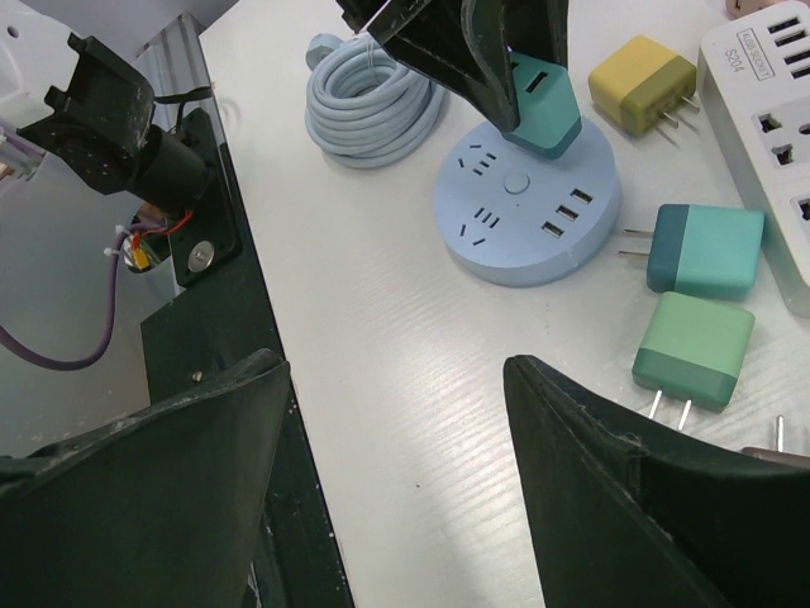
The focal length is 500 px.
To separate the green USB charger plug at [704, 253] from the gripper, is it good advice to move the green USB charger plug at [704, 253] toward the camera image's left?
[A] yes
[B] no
B

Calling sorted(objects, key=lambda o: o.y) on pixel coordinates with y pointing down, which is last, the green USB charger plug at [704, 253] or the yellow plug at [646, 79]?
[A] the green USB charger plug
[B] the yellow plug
A

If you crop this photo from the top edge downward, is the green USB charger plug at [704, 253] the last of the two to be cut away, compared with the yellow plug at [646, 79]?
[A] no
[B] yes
B

